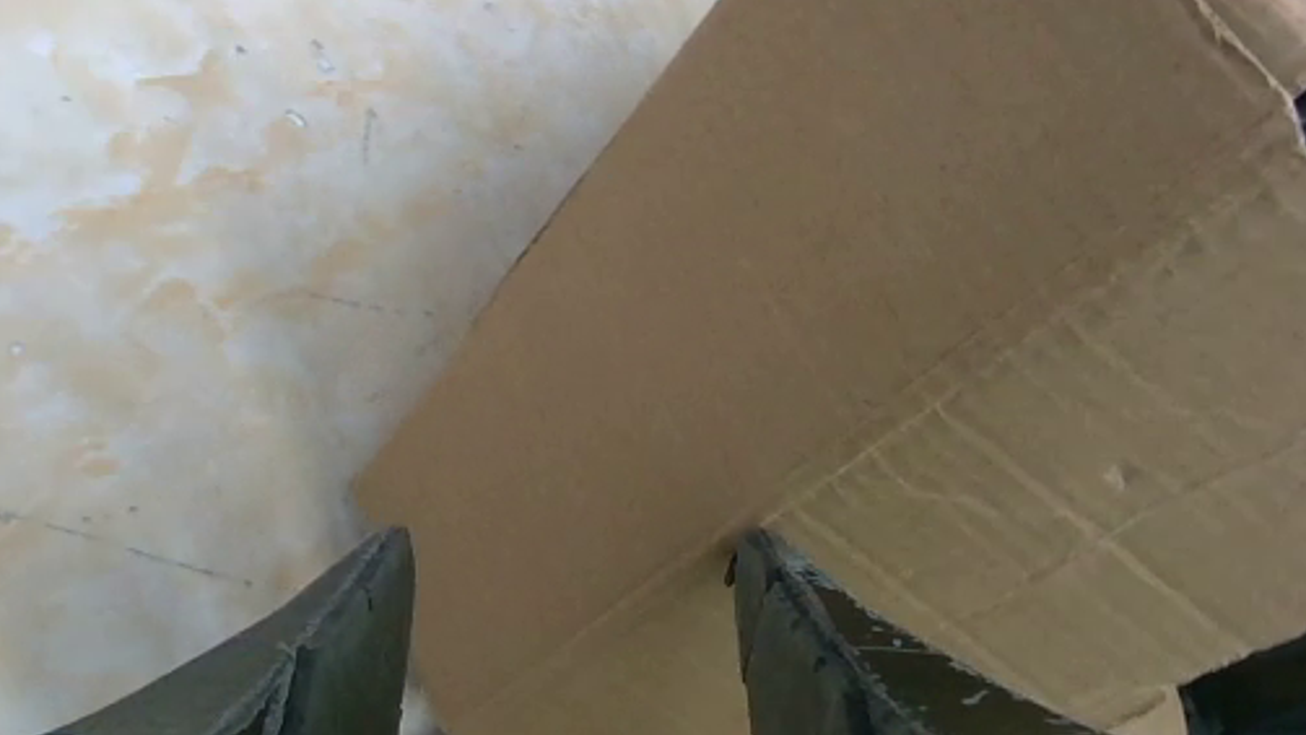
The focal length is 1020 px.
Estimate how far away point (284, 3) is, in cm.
28.5
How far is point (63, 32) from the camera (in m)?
0.239
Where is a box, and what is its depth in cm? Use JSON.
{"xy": [967, 279], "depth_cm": 13.1}
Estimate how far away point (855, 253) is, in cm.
14.0
